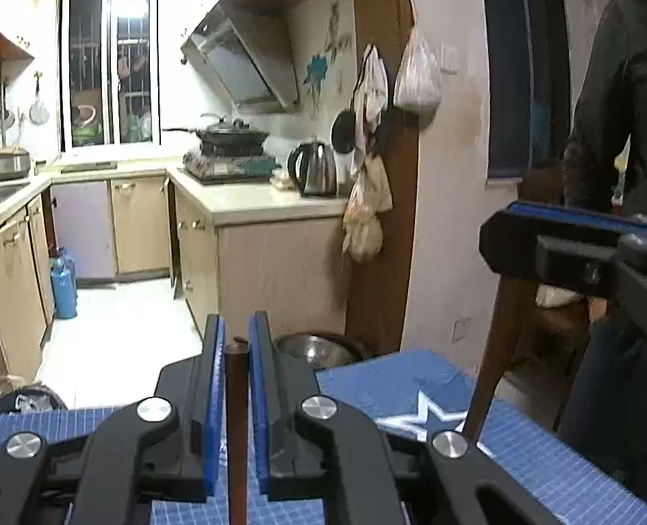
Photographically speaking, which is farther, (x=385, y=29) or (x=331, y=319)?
(x=331, y=319)

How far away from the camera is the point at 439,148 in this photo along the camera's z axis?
1.301m

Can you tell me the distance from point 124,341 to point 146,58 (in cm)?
217.2

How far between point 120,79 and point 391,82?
8.007 ft

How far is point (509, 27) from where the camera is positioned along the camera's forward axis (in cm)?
143.7

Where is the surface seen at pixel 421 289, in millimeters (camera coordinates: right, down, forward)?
(344, 95, 1441)

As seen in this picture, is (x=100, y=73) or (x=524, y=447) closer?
(x=524, y=447)

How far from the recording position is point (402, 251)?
138.8 centimetres

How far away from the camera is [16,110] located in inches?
89.15

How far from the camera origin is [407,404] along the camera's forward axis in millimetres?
560

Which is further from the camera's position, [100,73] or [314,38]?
[100,73]

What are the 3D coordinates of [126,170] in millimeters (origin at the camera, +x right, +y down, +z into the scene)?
(-1258, -588, 2447)

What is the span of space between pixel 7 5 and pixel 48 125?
3.700ft

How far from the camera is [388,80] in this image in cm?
121.9

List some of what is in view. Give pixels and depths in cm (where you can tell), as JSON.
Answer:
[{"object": "kettle", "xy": [315, 168], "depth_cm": 158.0}, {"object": "dark brown chopstick", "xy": [236, 493]}]

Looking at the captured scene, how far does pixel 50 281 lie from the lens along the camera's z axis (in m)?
2.019

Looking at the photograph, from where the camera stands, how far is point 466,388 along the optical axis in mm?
595

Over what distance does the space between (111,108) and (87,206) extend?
0.910 m
